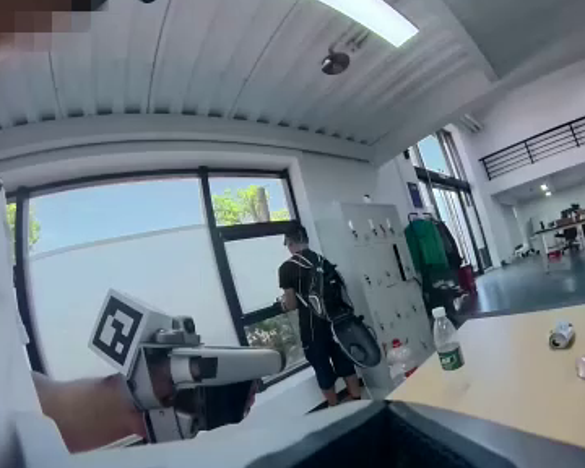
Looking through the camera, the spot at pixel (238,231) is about 7.8 ft away.
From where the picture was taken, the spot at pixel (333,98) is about 7.5 ft away.
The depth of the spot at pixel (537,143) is 10.7 ft.
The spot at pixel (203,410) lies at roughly 0.6 ft from the camera.
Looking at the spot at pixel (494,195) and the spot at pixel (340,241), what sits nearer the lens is the spot at pixel (340,241).
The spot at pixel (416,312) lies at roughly 7.0 ft from the camera.
